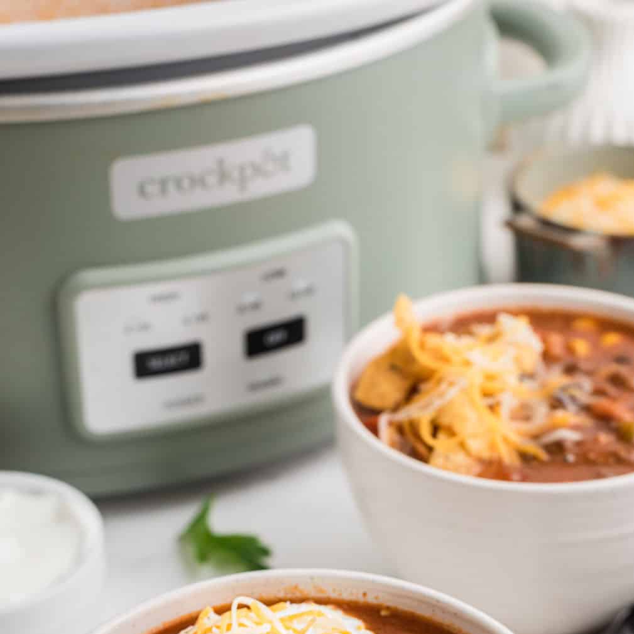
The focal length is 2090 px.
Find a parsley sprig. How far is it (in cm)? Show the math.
Pixel: (223, 544)
Endpoints: (185, 528), (267, 565)
Size in pixels = sqrt((267 - 185)^2 + (565 - 528)^2) = 90 px
Actual size: about 3.2 cm
Distance = focal length * actual size / size in pixels = 2090 * 3.2 / 90 = 74.3 cm
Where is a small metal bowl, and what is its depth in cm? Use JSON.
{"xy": [625, 256], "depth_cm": 84.4}
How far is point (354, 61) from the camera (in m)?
0.709
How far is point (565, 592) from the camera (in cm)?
67.9
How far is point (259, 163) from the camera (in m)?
0.708
